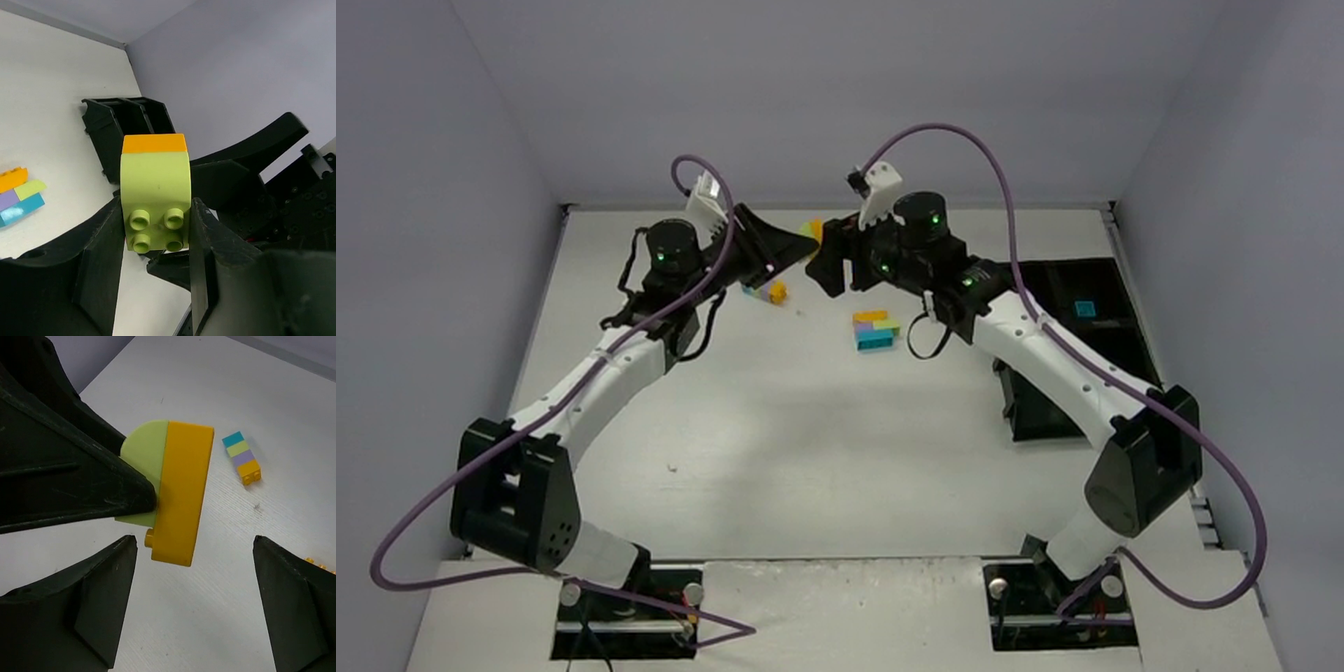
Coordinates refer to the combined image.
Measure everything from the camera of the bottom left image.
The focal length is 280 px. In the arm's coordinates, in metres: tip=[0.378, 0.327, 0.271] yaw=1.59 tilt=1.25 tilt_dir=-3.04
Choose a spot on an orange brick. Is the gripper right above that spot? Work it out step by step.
Orange brick: at (180, 493)
Going straight down, the gripper lands at: (193, 541)
Offset right in the image ≈ 0.004 m
Offset up in the image ≈ 0.011 m
Image right, in the arm's axes = (cos(yaw), sin(yaw)) = (cos(1.59), sin(1.59)) = (-0.019, 1.000)
Image up, in the arm's axes = (-sin(yaw), cos(yaw)) = (-1.000, -0.019)
Move = offset right * image right + offset up * image up = 0.004 * (-0.019, 1.000) + 0.011 * (-1.000, -0.019) = (-0.011, 0.004) m
Goal = tip + move = (0.378, 0.327) + (-0.011, 0.004) = (0.367, 0.331) m
Length of the move = sqrt((-0.011)^2 + 0.004^2) = 0.012 m
Lined up (within 0.02 m)? 0.012 < 0.02, so yes
